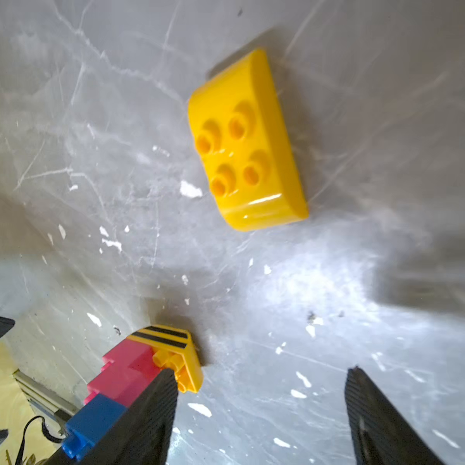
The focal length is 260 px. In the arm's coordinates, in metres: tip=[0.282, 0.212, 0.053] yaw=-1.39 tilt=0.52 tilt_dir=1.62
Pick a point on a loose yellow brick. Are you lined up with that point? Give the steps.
Loose yellow brick: at (248, 140)
Where the gripper would land: (305, 303)
Offset right in the picture ≈ -0.021 m
Offset up in the picture ≈ 0.075 m
Picture right, in the arm's axes = (cos(yaw), sin(yaw)) = (cos(-1.39), sin(-1.39)) = (0.180, -0.984)
Picture up, in the arm's axes = (-sin(yaw), cos(yaw)) = (0.984, 0.180)
Move = offset right × picture right + offset up × picture up = -0.021 × (0.180, -0.984) + 0.075 × (0.984, 0.180) = (0.070, 0.034) m
New position = tip + move = (0.282, 0.212) + (0.070, 0.034) = (0.352, 0.246) m
Distance to move = √(0.070² + 0.034²) = 0.078 m
Lined up (within 0.02 m)? 0.078 ≥ 0.02, so no
